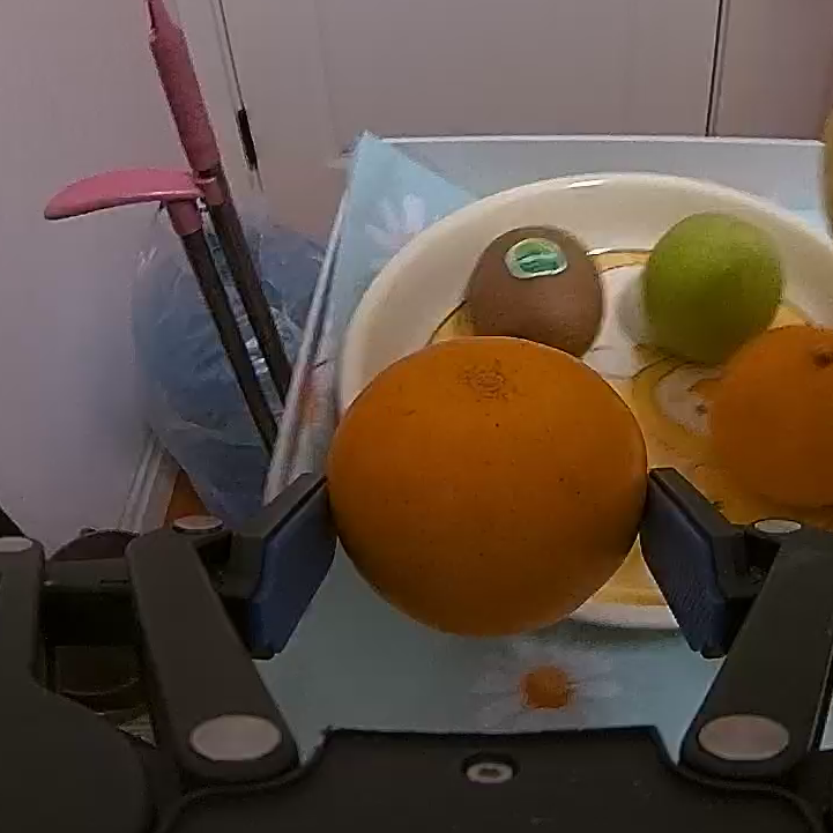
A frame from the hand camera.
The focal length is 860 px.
Would it be accurate to say the large orange at pixel (x=485, y=466) is farther from the camera than the kiwi? Return JSON. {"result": "no"}
Suppose the kiwi is moved to where the small green fruit at pixel (x=716, y=273) now sits. Which way does it go in the image, left or right? Return JSON. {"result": "right"}
Suppose the robot picks up the small green fruit at pixel (x=716, y=273), then the kiwi. Which way does its hand move between the picks, right or left? Return JSON. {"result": "left"}
A rope from the camera is just long enough to reach the large orange at pixel (x=485, y=466). Would it reach the kiwi too? Return JSON. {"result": "no"}
